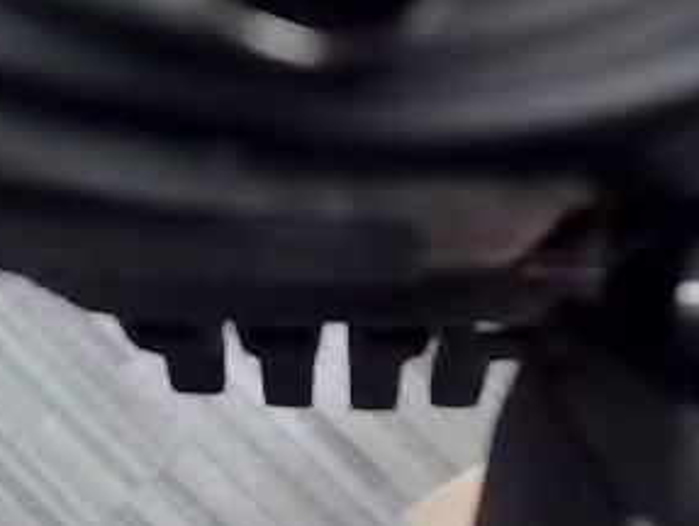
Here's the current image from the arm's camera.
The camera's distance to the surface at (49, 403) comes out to 0.58 metres.
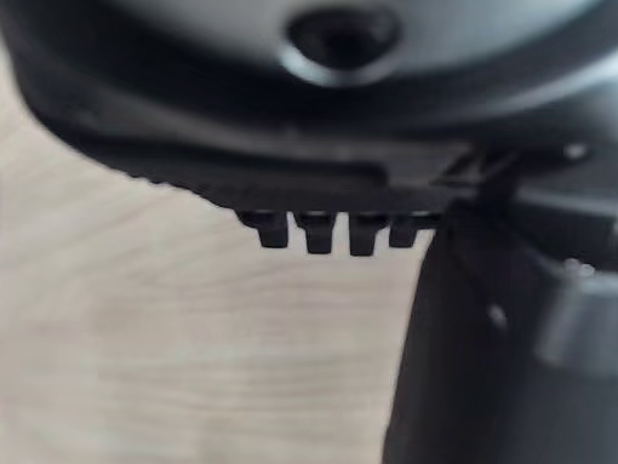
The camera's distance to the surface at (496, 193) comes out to 0.06 metres.
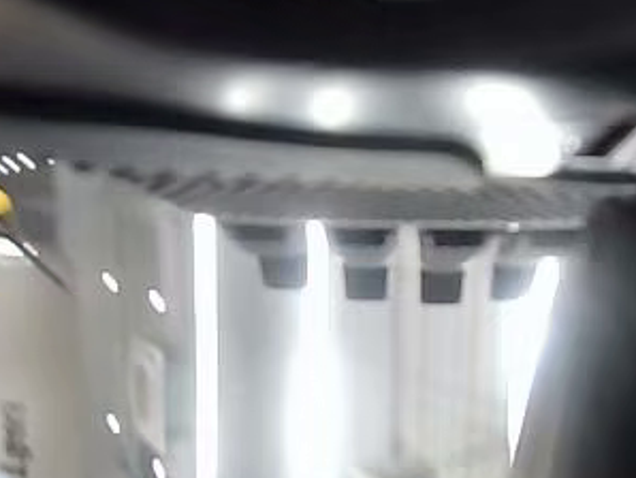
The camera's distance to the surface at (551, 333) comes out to 0.06 metres.
